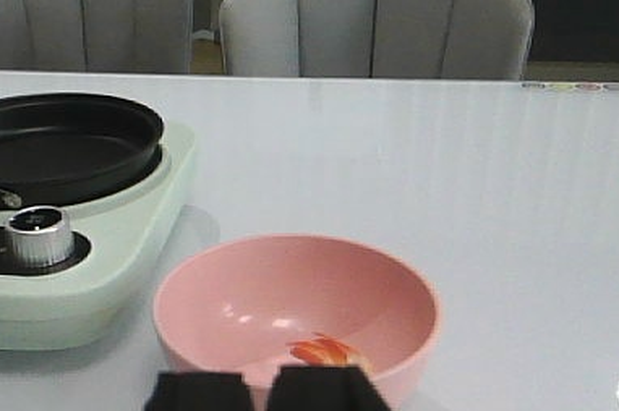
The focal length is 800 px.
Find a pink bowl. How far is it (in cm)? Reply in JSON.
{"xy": [240, 301], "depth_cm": 41.9}
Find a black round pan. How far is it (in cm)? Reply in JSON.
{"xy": [64, 148], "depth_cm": 55.9}
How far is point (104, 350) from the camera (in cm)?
43.1
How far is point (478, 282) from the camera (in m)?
0.497
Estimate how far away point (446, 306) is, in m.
0.473
